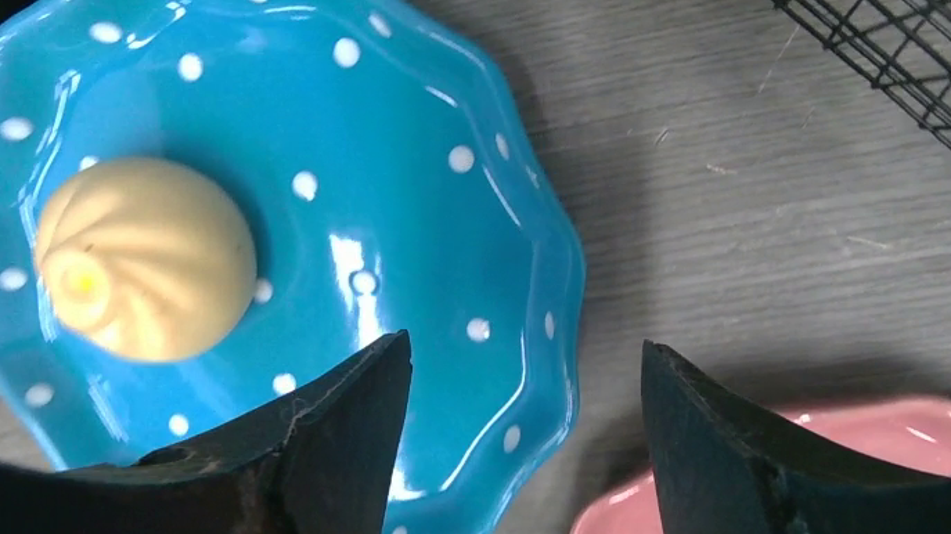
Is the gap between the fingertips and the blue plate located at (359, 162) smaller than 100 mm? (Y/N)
Y
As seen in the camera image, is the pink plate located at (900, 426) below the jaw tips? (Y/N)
Y.
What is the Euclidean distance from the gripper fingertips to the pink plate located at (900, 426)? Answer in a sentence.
The distance from the fingertips to the pink plate located at (900, 426) is 0.112 m.
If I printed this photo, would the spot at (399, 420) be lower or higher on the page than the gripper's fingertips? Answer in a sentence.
The spot at (399, 420) is lower in the photo.
